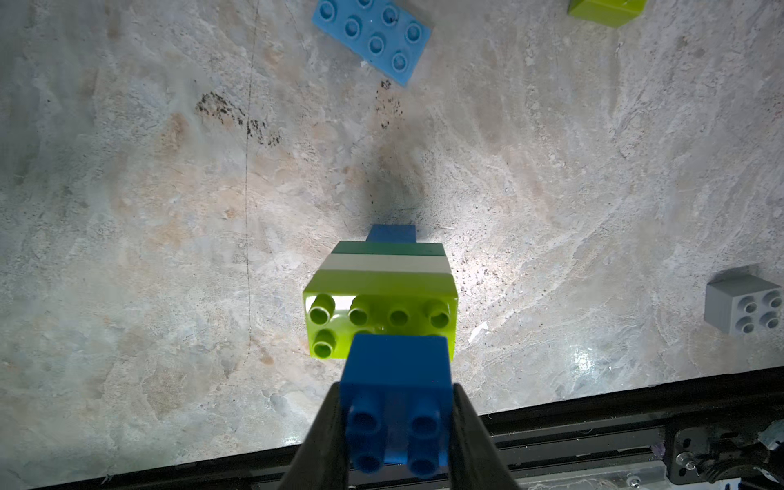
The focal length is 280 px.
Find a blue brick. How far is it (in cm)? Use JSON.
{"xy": [396, 381], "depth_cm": 7.6}
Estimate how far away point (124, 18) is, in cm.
17.0
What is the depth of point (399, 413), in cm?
7.7
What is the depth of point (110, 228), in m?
0.211
